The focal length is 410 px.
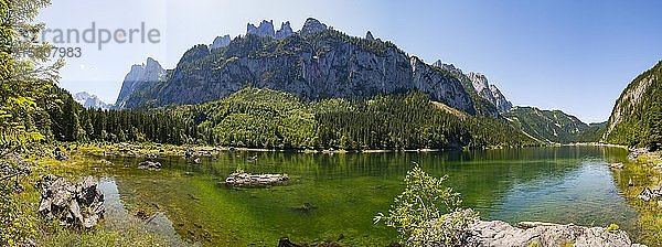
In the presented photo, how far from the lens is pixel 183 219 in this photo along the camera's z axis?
46.0 meters

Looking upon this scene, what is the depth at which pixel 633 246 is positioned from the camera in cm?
2662

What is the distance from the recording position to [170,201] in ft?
186

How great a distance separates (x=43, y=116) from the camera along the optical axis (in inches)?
661

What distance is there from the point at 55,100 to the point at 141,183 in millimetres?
59292

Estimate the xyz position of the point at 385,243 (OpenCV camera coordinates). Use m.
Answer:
(5.17, 11.34, 39.19)

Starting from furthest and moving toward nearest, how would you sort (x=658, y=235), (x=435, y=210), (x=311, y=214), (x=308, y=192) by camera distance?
(x=308, y=192) → (x=311, y=214) → (x=658, y=235) → (x=435, y=210)

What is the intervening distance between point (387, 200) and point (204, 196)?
28008mm

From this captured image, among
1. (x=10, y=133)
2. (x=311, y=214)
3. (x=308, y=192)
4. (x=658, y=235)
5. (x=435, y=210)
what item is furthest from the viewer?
(x=308, y=192)

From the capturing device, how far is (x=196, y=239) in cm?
3831

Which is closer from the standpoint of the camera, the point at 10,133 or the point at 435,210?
the point at 10,133

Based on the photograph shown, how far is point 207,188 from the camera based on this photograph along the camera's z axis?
72250mm

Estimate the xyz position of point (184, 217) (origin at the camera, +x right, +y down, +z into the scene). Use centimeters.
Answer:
(-1668, 1076, 4719)

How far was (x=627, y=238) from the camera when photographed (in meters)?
27.2

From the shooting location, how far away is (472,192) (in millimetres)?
73000

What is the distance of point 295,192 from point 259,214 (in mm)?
18903

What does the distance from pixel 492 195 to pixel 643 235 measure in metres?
29.7

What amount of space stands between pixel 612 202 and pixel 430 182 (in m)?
48.7

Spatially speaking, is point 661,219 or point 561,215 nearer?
point 661,219

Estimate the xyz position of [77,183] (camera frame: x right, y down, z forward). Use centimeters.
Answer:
(-2801, 665, 4575)

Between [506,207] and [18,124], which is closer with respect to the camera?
[18,124]

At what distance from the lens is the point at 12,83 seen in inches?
602

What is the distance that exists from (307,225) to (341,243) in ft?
27.0
